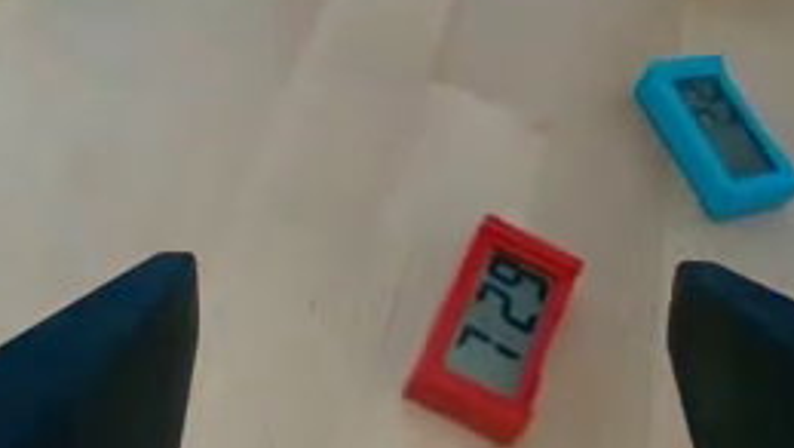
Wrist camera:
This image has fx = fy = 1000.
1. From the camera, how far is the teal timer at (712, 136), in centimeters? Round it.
About 36 cm.
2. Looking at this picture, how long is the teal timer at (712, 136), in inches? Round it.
It's about 3 in long.
